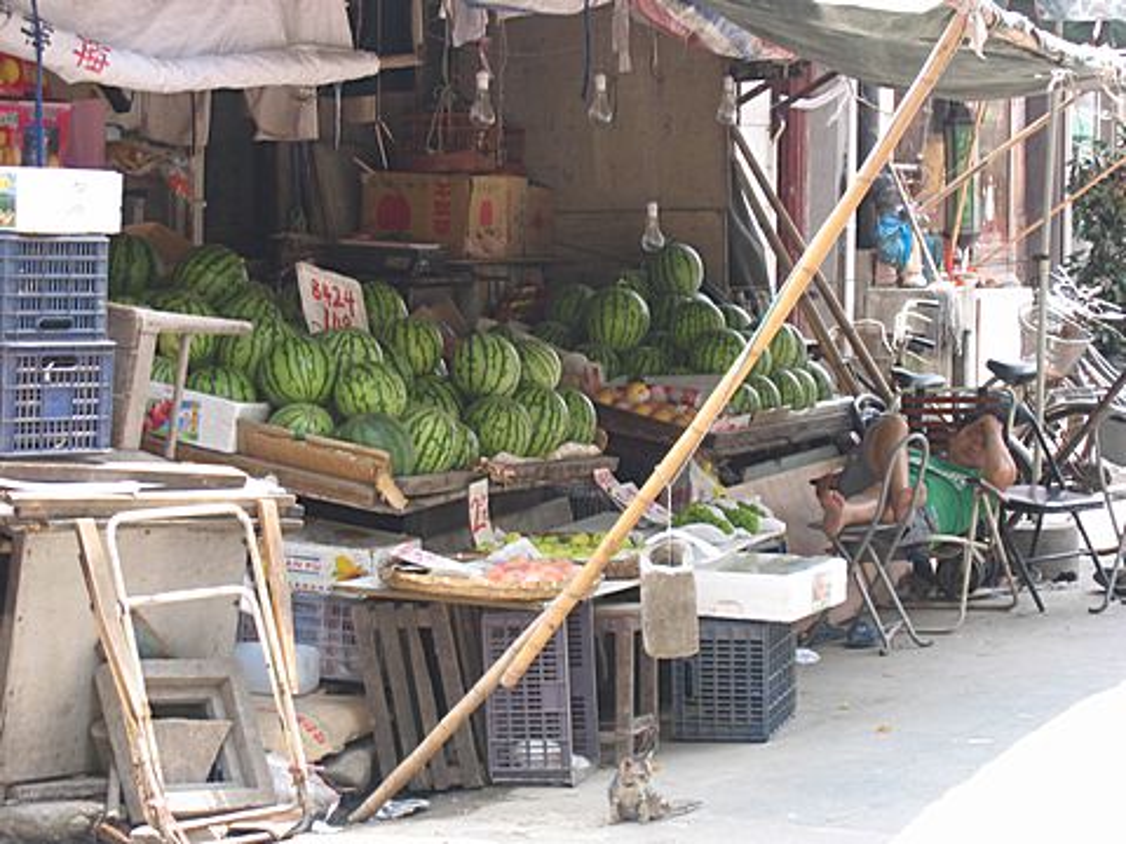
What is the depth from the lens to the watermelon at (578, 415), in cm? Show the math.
Edge pixels: (576, 388), (582, 444)
Physical size across the line of sight ≈ 24.9 cm
Apparent size = √((582 − 576)² + (444 − 388)²) = 56 px
Focal length ≈ 2230 px
Distance = focal length × physical size / apparent size = 2230 × 24.9 / 56 = 991.6 cm
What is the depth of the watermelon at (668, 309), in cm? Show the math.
Edge pixels: (651, 301), (688, 301)
Physical size across the line of sight ≈ 19.3 cm
Apparent size = 688 − 651 = 37 px
Distance = focal length × physical size / apparent size = 2230 × 19.3 / 37 = 1163.2 cm
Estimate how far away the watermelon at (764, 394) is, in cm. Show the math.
Edge pixels: (756, 374), (776, 408)
Physical size across the line of sight ≈ 20.1 cm
Apparent size = √((776 − 756)² + (408 − 374)²) = 39 px
Distance = focal length × physical size / apparent size = 2230 × 20.1 / 39 = 1149.3 cm
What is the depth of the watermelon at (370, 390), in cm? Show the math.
Edge pixels: (333, 390), (408, 390)
Physical size across the line of sight ≈ 30.2 cm
Apparent size = 408 − 333 = 75 px
Distance = focal length × physical size / apparent size = 2230 × 30.2 / 75 = 897.9 cm
